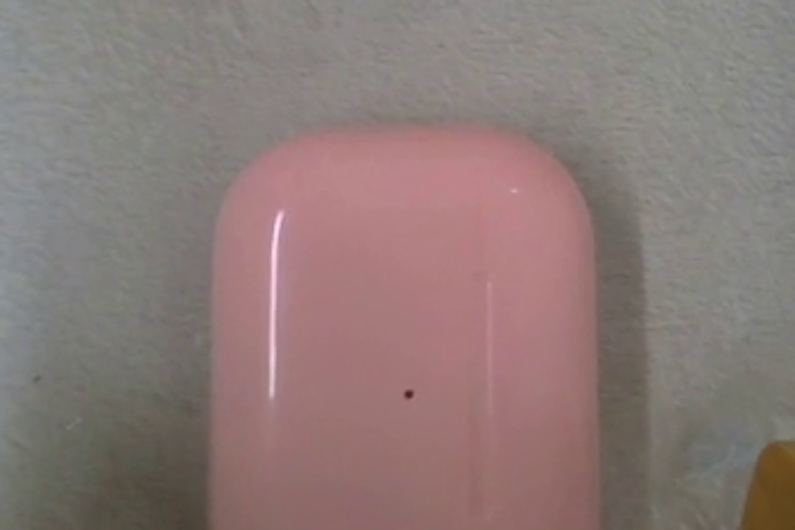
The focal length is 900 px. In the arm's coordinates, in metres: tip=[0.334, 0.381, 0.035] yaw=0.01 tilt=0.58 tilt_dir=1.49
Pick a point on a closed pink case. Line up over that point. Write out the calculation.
Closed pink case: pixel (408, 388)
Spot straight below the gripper: (347, 478)
Error right in the picture ≈ 0.007 m
Error up in the picture ≈ 0.009 m
Picture right, in the arm's axes = (cos(yaw), sin(yaw)) = (cos(0.01), sin(0.01)) = (1.000, 0.010)
Picture up, in the arm's axes = (-sin(yaw), cos(yaw)) = (-0.010, 1.000)
Move = error right × picture right + error up × picture up = 0.007 × (1.000, 0.010) + 0.009 × (-0.010, 1.000) = (0.007, 0.009) m
New position = tip + move = (0.334, 0.381) + (0.007, 0.009) = (0.341, 0.390) m
Distance to move = √(0.007² + 0.009²) = 0.011 m
Already lined up (within 0.02 m)? 0.011 < 0.02, so yes
